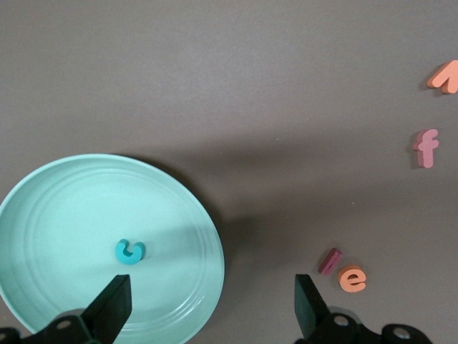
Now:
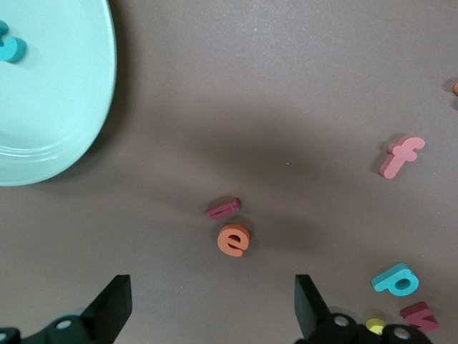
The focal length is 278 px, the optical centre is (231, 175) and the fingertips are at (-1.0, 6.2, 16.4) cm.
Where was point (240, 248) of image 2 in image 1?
[361, 281]
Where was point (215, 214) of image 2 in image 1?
[328, 270]
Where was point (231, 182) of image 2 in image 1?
[323, 240]
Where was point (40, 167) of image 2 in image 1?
[194, 316]
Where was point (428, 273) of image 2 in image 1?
out of view
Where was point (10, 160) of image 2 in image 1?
[168, 324]
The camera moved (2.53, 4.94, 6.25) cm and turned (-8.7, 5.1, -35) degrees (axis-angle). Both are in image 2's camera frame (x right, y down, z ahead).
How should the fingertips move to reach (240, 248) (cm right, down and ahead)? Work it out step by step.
Match in image 1: (361, 281)
Lens distortion: small, but there's too little parallax to triangulate reliably
Depth by eye: about 22.3 cm
Right of the camera = (x - centre x) * depth / focal length = (240 - 231) * 22.3 / 278 = 0.7 cm
Down from the camera = (y - centre y) * depth / focal length = (248 - 175) * 22.3 / 278 = 5.9 cm
Offset = (right, down, depth) - fingertips = (0.7, 5.9, 22.3) - (-1.0, 6.2, 16.4) = (1.7, -0.3, 5.9) cm
Between the fingers? no
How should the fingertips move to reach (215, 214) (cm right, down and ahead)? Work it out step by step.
Match in image 1: (328, 270)
Lens distortion: small
With the camera's turn undone = (328, 270) rotated by (8.7, -5.1, 35) degrees = (244, 254)
Disparity in y = 254 - 214 = 40 px
Pixels from centre = 254 - 175 = 79 px
Depth = (focal length * move down - pixels from centre * move ahead) / disparity = (278 * 4.94 - 79 * 6.25) / 40 = (1373.32 - 493.75) / 40 = 879.57 / 40 = 22.0 cm
Right of the camera = (x - centre x) * depth / focal length = (215 - 231) * 22.0 / 278 = -1.3 cm
Down from the camera = (y - centre y) * depth / focal length = (214 - 175) * 22.0 / 278 = 3.1 cm
Offset = (right, down, depth) - fingertips = (-1.3, 3.1, 22.0) - (-1.0, 6.2, 16.4) = (-0.3, -3.1, 5.6) cm
Between the fingers? no
